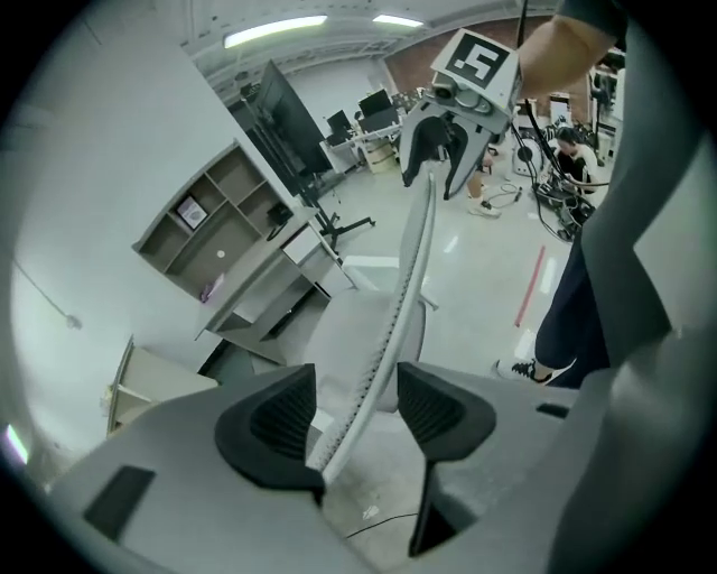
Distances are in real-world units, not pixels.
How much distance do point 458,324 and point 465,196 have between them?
1.366m

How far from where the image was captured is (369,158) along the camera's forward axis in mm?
2695

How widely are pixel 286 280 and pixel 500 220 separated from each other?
72.10 inches

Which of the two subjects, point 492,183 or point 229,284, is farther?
point 492,183

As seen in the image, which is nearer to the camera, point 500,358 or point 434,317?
point 500,358

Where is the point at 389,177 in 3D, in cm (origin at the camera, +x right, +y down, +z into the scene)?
(56.6, -177.1, 246.9)

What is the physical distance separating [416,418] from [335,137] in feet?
13.162

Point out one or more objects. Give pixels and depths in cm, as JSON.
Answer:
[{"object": "grey desk", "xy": [263, 287], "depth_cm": 121.8}]

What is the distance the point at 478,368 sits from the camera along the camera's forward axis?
689 mm

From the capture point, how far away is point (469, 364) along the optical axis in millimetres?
720

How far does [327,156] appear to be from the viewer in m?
3.148

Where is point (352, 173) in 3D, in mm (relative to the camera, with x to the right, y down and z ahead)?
(-56, -2532, 3396)

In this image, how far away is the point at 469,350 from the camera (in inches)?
29.90

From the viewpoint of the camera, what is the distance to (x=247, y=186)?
2.932 ft

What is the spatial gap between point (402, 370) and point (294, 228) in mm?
919

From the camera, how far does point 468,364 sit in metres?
0.723

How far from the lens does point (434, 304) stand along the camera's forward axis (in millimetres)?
980

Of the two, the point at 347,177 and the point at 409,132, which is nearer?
the point at 409,132
